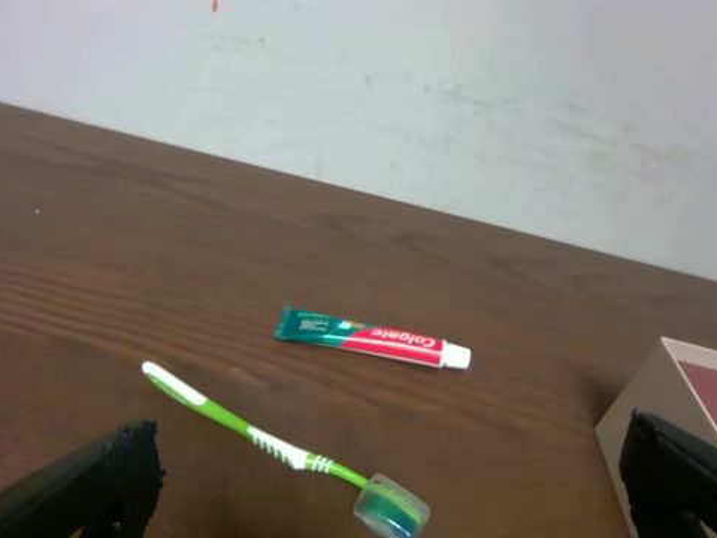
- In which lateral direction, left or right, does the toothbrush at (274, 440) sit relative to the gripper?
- Left, that's it.
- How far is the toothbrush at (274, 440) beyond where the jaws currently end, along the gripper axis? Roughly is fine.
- Roughly 0.14 metres ahead of the tips.
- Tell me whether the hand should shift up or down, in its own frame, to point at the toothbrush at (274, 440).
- The gripper should go down.
